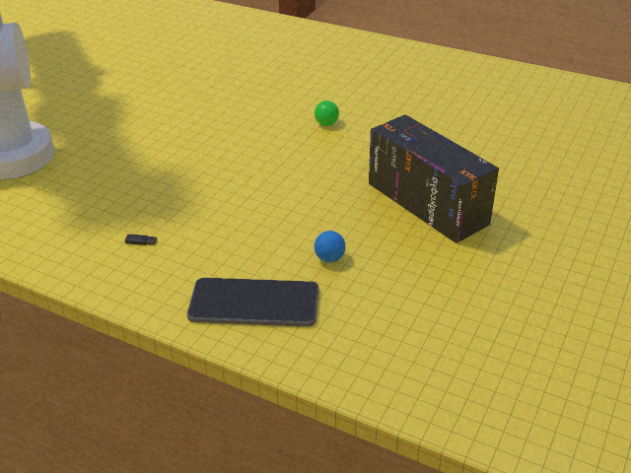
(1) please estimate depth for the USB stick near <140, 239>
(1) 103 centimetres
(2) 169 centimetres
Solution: 1
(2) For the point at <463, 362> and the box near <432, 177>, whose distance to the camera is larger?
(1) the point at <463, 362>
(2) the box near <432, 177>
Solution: 2
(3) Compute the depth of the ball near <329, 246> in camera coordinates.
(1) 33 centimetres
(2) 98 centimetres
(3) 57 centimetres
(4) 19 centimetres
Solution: 2
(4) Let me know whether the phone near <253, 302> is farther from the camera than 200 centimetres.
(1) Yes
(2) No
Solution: 2
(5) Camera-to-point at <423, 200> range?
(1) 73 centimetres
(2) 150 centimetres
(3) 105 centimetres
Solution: 3
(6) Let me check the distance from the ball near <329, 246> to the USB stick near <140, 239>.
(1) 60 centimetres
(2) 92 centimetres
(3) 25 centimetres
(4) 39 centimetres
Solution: 3
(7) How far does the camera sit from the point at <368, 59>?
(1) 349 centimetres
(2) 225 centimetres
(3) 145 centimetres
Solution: 3
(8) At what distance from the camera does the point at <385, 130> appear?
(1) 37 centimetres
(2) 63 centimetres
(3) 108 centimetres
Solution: 3
